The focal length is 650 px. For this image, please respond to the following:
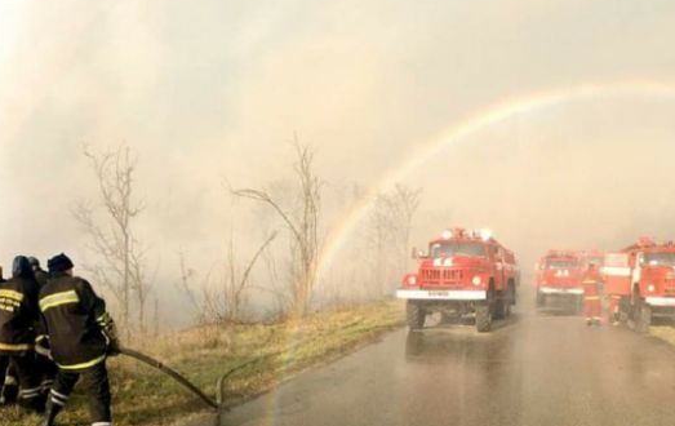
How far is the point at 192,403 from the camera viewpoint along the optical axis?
831 centimetres

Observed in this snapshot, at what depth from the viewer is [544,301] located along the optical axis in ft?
95.6

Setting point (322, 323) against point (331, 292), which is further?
point (331, 292)

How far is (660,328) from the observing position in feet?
61.0

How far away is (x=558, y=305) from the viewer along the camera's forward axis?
1190 inches

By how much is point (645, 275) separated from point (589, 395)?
33.5ft

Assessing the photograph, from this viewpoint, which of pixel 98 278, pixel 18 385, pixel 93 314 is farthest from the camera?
pixel 98 278

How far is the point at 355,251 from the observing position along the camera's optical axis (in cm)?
4871

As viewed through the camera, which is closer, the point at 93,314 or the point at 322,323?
the point at 93,314

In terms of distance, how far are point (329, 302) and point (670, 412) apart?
63.9ft

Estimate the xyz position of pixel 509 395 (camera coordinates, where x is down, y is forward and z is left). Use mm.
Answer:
(2508, 9020, -2351)

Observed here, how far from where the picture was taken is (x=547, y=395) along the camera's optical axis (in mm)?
9075

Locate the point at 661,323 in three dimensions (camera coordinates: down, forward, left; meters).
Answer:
(3.41, 20.47, -9.99)

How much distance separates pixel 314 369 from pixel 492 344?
17.0ft

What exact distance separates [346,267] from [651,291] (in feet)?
70.9

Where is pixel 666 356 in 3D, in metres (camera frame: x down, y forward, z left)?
(2.83, 13.06, -6.47)

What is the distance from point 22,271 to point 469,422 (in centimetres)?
544

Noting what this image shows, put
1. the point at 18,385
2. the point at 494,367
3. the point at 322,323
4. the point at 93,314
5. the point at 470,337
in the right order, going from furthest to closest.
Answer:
the point at 322,323, the point at 470,337, the point at 494,367, the point at 18,385, the point at 93,314

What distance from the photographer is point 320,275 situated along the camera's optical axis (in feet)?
84.6

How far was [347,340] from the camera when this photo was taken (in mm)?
15011

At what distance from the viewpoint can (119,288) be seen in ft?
85.2

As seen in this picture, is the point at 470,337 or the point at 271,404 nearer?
the point at 271,404

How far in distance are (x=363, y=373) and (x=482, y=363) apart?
2.41 m
